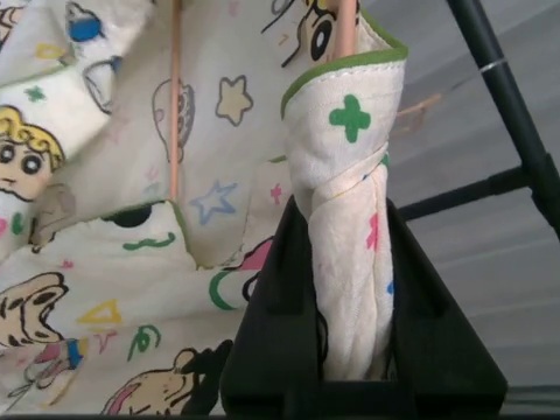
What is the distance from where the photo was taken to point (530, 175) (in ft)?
1.311

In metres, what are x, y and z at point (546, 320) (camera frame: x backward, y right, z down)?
(-1.292, 0.962, 0.399)

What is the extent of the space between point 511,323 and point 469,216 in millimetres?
530

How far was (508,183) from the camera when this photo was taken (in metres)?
0.420

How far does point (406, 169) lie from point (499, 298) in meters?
0.631

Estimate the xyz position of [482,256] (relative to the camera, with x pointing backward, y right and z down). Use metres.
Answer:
(-1.230, 0.683, 0.156)

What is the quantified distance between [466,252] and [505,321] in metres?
0.377

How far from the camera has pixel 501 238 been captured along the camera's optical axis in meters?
1.163

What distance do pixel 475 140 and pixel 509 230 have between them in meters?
0.344

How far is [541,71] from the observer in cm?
86.0

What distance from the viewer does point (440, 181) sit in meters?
1.109

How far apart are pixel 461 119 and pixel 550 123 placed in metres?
0.219

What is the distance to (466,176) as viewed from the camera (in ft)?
3.519

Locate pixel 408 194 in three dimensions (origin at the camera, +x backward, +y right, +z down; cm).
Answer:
(-116.1, 40.3, -4.9)

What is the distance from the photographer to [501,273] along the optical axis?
1.244 meters

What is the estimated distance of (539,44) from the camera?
32.68 inches

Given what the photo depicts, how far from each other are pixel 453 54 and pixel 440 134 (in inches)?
8.48

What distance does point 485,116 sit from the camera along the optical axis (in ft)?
3.120
